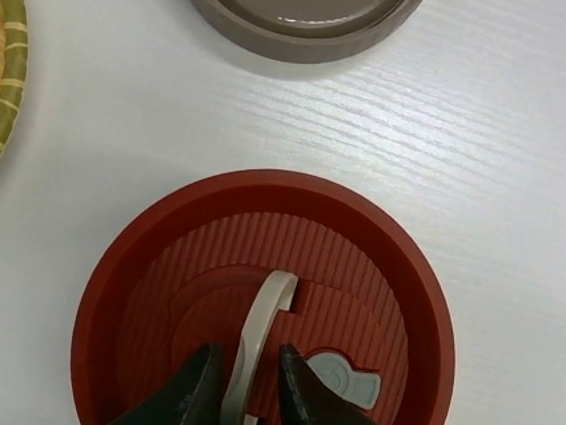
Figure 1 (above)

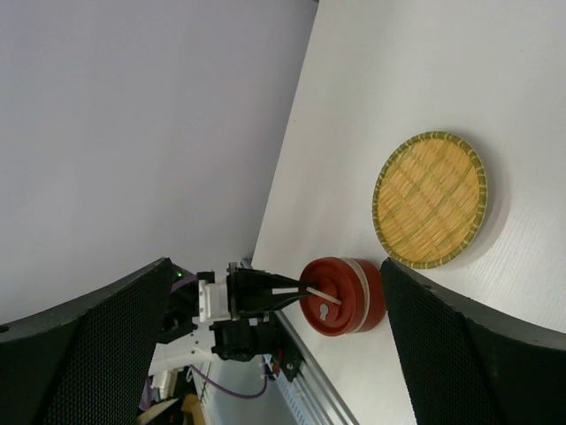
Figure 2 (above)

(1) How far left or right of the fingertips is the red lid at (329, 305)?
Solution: 7.3cm right
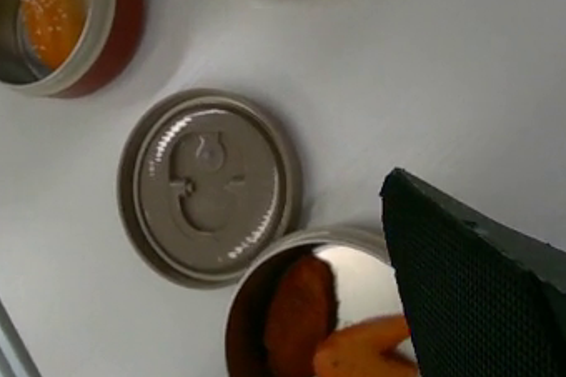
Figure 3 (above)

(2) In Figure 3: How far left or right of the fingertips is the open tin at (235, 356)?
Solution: 2.3cm right
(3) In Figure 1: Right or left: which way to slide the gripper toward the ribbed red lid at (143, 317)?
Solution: Left
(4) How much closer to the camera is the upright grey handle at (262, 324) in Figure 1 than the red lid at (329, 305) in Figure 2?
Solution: 36.9cm
